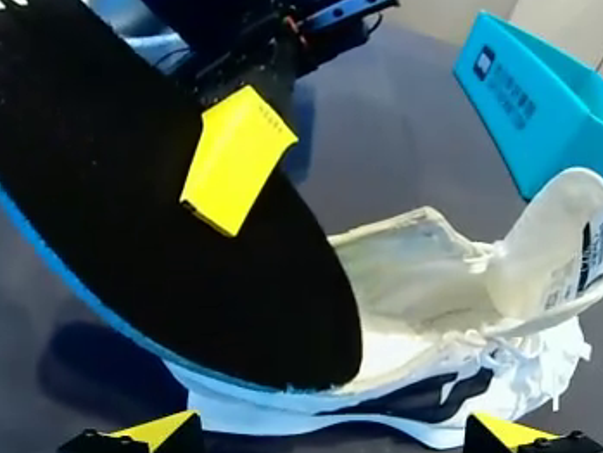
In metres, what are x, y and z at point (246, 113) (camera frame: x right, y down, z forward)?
(-0.016, -0.033, 0.103)

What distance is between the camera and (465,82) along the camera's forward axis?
0.559 m

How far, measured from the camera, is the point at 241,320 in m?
0.097

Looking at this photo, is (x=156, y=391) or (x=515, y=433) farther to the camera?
(x=156, y=391)

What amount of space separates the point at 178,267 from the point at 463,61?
65.5 centimetres

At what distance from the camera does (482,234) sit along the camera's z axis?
328mm

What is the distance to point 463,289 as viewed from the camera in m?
0.175

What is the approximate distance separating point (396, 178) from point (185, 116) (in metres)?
0.287

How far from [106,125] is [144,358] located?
0.582 ft

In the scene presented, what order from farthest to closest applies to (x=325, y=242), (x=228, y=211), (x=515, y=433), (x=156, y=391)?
(x=156, y=391) > (x=325, y=242) > (x=228, y=211) > (x=515, y=433)

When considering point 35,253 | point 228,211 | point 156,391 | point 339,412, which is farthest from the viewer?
point 35,253

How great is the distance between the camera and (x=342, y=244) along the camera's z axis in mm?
172

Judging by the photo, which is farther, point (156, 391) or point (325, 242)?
point (156, 391)

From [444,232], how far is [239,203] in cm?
9.8

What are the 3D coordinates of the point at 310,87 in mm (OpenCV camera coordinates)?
(8, -186, 460)

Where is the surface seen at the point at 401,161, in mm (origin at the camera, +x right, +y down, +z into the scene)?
(106, -72, 380)

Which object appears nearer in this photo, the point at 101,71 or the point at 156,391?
the point at 101,71

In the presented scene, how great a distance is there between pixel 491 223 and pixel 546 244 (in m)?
0.218

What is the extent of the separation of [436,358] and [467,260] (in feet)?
0.183

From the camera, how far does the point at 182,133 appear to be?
0.329 ft

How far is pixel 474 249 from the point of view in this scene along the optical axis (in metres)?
0.164

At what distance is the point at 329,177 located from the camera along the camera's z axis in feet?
1.126

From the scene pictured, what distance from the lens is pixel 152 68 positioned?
0.096 m
